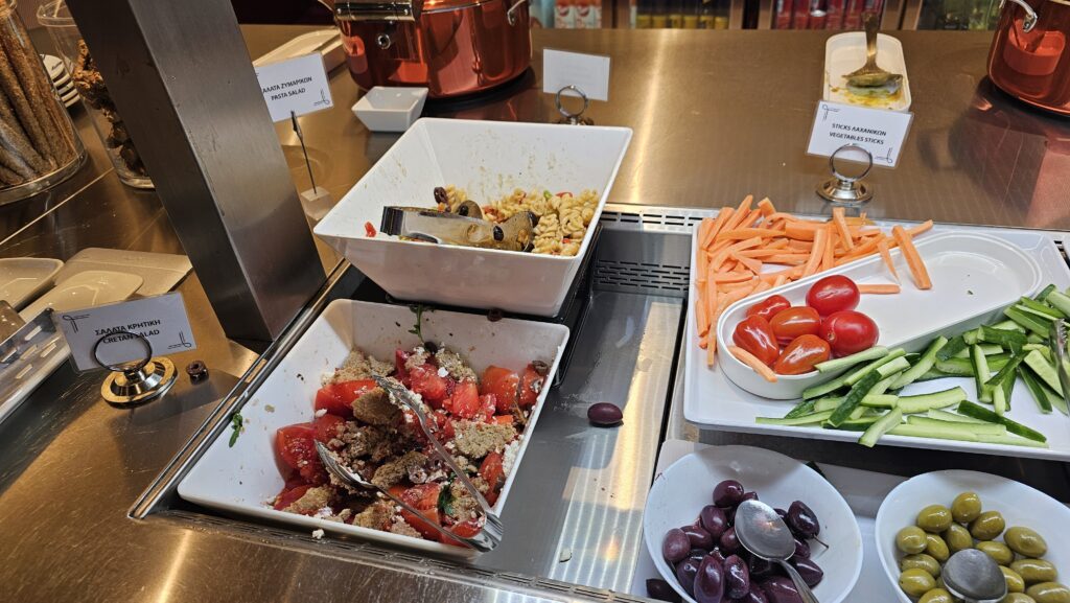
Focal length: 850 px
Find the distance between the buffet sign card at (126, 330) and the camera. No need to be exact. 66 centimetres
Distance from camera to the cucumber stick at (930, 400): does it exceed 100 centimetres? no
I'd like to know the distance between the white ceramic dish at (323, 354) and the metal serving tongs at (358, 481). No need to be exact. 15 centimetres
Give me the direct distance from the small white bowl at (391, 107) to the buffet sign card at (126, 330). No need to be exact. 51 centimetres
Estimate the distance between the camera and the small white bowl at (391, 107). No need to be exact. 107 centimetres
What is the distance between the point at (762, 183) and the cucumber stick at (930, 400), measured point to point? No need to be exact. 33 centimetres
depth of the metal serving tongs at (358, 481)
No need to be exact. 62 centimetres
